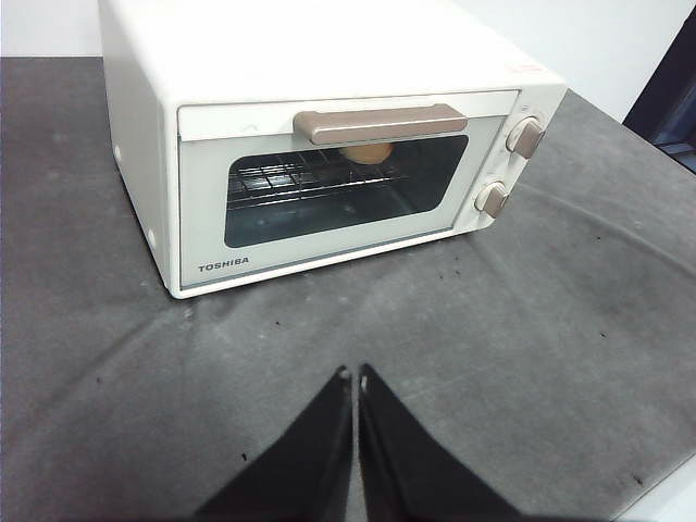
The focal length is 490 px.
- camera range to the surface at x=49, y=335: 0.375 m
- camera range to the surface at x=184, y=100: 0.285 m
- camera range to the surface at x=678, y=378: 0.510 m
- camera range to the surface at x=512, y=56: 0.462 m
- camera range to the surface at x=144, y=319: 0.405 m
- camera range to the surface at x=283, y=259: 0.433 m
